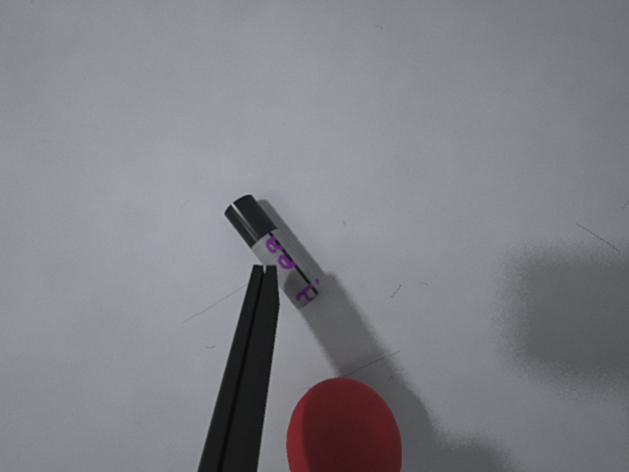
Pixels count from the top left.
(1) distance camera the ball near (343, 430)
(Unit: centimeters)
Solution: 8.5 cm.
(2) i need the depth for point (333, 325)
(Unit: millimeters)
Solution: 122 mm.
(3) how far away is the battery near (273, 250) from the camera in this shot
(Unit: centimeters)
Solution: 11.1 cm.
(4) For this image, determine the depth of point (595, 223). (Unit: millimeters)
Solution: 119 mm.
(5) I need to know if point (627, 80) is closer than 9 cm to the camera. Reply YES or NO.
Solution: NO.
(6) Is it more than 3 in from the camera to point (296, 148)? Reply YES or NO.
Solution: YES.
